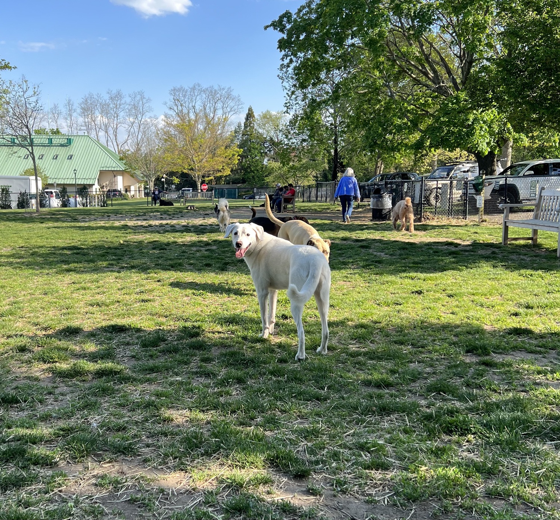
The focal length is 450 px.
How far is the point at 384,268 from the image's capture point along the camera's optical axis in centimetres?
829

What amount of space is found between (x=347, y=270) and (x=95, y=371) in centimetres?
514

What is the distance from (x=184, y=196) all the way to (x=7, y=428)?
35.2 metres

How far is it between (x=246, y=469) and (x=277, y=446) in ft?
0.86

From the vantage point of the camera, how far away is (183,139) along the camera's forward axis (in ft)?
135

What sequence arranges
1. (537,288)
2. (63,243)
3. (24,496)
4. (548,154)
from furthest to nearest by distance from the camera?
(548,154)
(63,243)
(537,288)
(24,496)

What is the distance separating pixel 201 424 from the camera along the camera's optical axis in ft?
10.00

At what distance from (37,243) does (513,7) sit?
53.8 ft

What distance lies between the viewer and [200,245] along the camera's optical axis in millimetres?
11938

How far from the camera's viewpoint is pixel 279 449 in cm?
267

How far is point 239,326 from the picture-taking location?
17.1ft

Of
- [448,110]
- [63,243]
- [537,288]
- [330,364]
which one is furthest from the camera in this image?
[448,110]

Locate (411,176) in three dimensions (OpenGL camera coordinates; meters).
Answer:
(7.91, 5.02, -27.19)

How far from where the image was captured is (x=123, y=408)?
3291 mm

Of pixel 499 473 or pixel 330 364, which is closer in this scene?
pixel 499 473

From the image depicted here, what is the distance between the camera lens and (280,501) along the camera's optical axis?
7.43 feet

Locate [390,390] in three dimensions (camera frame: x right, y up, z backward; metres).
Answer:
(0.87, -1.03, -3.55)

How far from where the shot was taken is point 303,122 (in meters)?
23.1

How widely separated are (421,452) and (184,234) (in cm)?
1279

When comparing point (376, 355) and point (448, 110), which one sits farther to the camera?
point (448, 110)

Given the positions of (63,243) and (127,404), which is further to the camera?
(63,243)

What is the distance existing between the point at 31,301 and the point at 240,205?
2591 centimetres

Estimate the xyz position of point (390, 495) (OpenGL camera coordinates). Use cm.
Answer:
(56, -120, -231)
